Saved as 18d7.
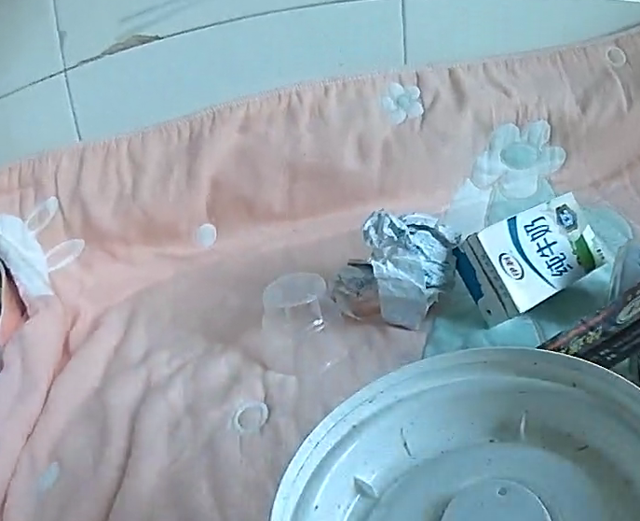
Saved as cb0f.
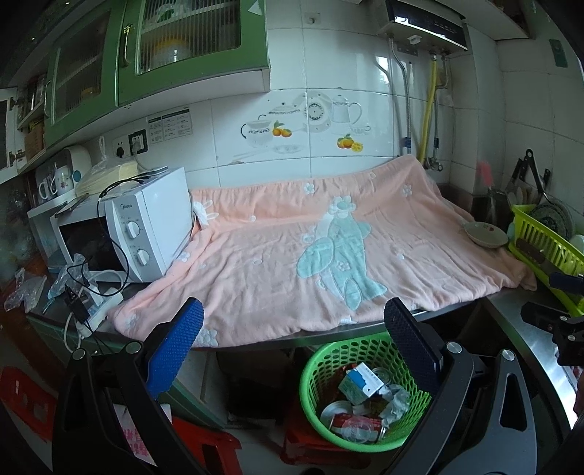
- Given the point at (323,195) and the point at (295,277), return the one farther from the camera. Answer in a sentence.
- Comparing how far the point at (323,195) and the point at (295,277) are from the camera, the farther is the point at (323,195).
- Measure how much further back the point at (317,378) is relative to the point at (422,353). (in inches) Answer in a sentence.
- The additional distance from the camera to the point at (317,378), beyond the point at (422,353), is 13.1 inches.
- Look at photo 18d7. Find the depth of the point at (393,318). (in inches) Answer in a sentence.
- Looking through the camera, the point at (393,318) is about 15.8 inches away.
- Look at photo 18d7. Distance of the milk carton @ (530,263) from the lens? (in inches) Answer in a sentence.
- The milk carton @ (530,263) is at a depth of 14.8 inches.
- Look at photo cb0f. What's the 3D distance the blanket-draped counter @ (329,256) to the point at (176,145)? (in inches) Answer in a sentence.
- The segment joining the blanket-draped counter @ (329,256) and the point at (176,145) has a length of 25.0 inches.
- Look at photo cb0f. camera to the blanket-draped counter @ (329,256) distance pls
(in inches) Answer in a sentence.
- Seen from the camera, the blanket-draped counter @ (329,256) lies at a depth of 23.4 inches.
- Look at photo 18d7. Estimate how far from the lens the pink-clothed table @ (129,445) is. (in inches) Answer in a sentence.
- The distance between the camera and the pink-clothed table @ (129,445) comes out to 13.9 inches.
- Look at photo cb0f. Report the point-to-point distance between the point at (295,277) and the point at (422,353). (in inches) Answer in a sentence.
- The vector from the point at (295,277) to the point at (422,353) has a length of 18.0 inches.
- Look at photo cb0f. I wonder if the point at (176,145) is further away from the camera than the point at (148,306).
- yes
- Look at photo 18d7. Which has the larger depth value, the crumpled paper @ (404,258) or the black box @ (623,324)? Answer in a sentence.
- Between the crumpled paper @ (404,258) and the black box @ (623,324), the one lying at greater depth is the crumpled paper.
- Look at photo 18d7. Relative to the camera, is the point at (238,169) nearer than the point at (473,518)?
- no
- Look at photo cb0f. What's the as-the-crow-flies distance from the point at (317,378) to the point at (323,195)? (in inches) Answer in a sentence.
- In the real scene, the point at (317,378) and the point at (323,195) are separated by 22.5 inches, point to point.
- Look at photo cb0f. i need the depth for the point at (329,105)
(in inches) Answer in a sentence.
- The z-distance from the camera to the point at (329,105) is 26.4 inches.
